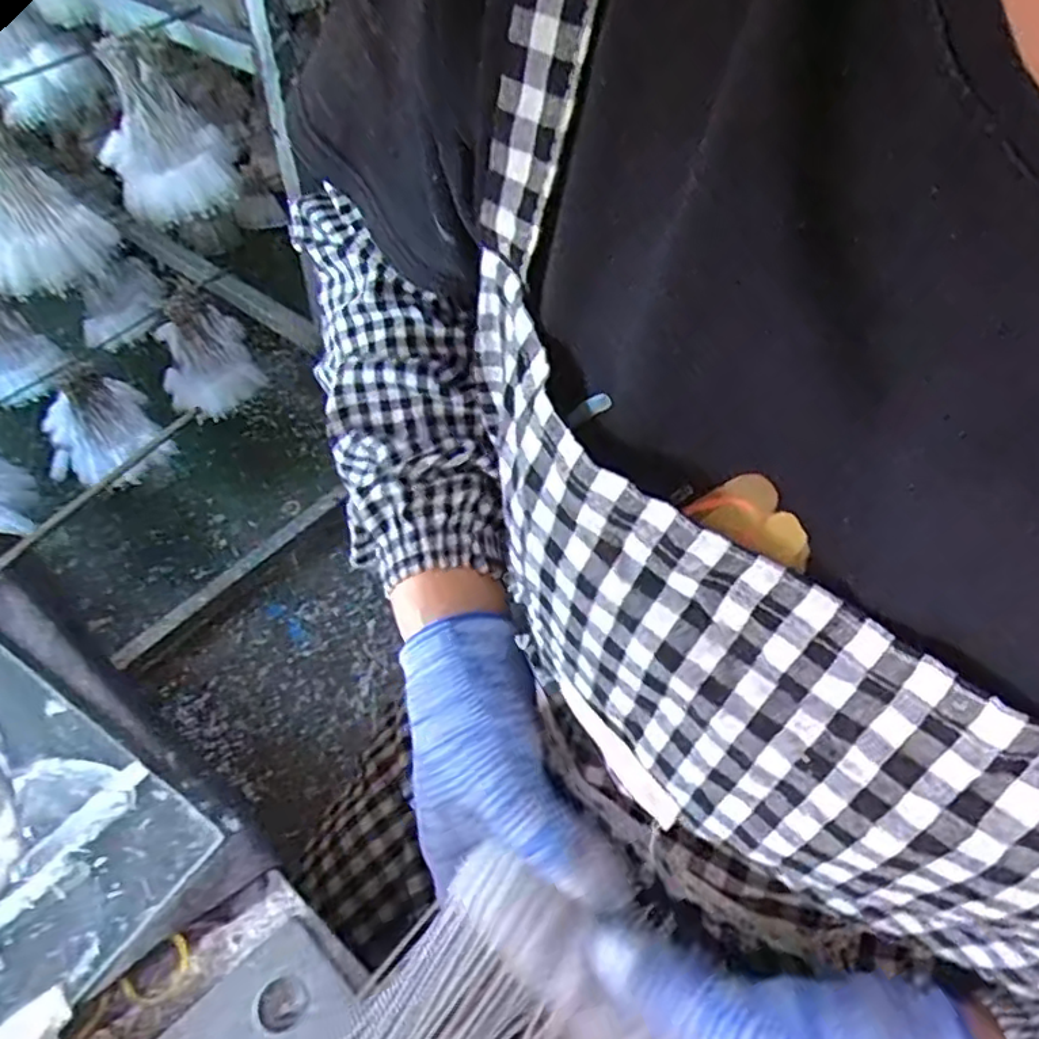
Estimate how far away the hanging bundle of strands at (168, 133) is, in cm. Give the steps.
Opposite edges: (96, 53), (240, 195)
Physical size ≈ 23.8 cm
Apparent size = √((240 - 96)² + (195 - 53)²) = 202 px
Focal length ≈ 780 px
Depth = focal length × physical size / apparent size = 780 × 23.8 / 202 = 91.9 cm
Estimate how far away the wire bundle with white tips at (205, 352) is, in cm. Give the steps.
Opposite edges: (177, 285), (237, 409)
Physical size ≈ 23.1 cm
Apparent size = √((237 - 177)² + (409 - 285)²) = 138 px
Depth = focal length × physical size / apparent size = 780 × 23.1 / 138 = 130.6 cm
